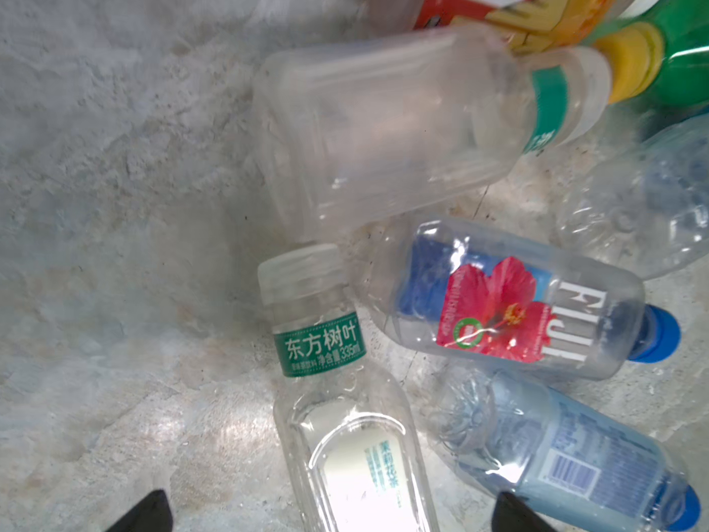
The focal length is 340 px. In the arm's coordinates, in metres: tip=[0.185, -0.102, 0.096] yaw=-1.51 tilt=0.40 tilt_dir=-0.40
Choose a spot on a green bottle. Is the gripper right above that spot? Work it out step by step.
Green bottle: pixel (700, 45)
Going straight down, the gripper lands at: (309, 441)
Error right in the picture ≈ 0.194 m
Error up in the picture ≈ 0.163 m
Picture right, in the arm's axes = (cos(yaw), sin(yaw)) = (cos(-1.51), sin(-1.51)) = (0.061, -0.998)
Picture up, in the arm's axes = (-sin(yaw), cos(yaw)) = (0.998, 0.061)
Move = error right × picture right + error up × picture up = 0.194 × (0.061, -0.998) + 0.163 × (0.998, 0.061) = (0.175, -0.184) m
Goal = tip + move = (0.185, -0.102) + (0.175, -0.184) = (0.360, -0.286) m
Distance to move = √(0.175² + (-0.184)²) = 0.254 m
Lined up (within 0.02 m)? 0.254 ≥ 0.02, so no
